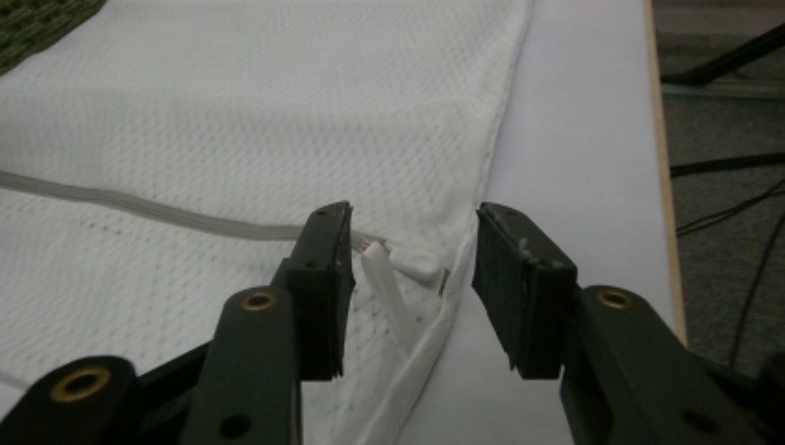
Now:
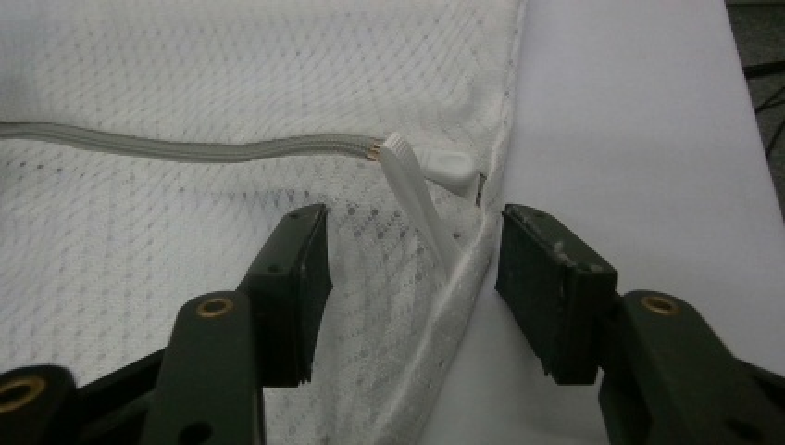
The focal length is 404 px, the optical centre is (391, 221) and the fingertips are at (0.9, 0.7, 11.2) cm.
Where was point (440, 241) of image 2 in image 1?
[405, 323]
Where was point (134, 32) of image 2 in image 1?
[190, 125]
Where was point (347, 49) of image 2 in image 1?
[355, 154]
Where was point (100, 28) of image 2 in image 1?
[165, 120]
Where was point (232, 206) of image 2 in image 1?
[250, 275]
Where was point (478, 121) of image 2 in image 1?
[450, 226]
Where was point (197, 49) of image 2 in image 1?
[237, 142]
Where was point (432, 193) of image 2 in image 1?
[402, 286]
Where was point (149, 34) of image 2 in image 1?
[202, 127]
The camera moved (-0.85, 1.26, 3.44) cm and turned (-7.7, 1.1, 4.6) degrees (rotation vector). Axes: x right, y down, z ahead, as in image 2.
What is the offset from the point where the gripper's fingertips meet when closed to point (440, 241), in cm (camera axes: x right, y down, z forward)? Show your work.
In image 1: (405, 323)
Lens distortion: small
Without the rotation = (405, 323) rotated by (7.7, -1.1, -4.6) degrees = (403, 266)
Parallax in x = 403 - 440 = -37 px
Pixels from centre = 403 - 391 = 12 px
Depth = (focal length * move right - pixels from centre * move ahead) / parallax = (404 * (-0.85) - 12 * 3.44) / (-37) = (-343.4 - 41.28) / (-37) = -384.68 / (-37) = 10.4 cm
Right of the camera = (x - centre x) * depth / focal length = (440 - 391) * 10.4 / 404 = 1.3 cm
Down from the camera = (y - centre y) * depth / focal length = (241 - 221) * 10.4 / 404 = 0.5 cm
Offset = (right, down, depth) - fingertips = (1.3, 0.5, 10.4) - (0.9, 0.7, 11.2) = (0.4, -0.2, -0.8) cm
Would the fingertips close on that exact spot? yes
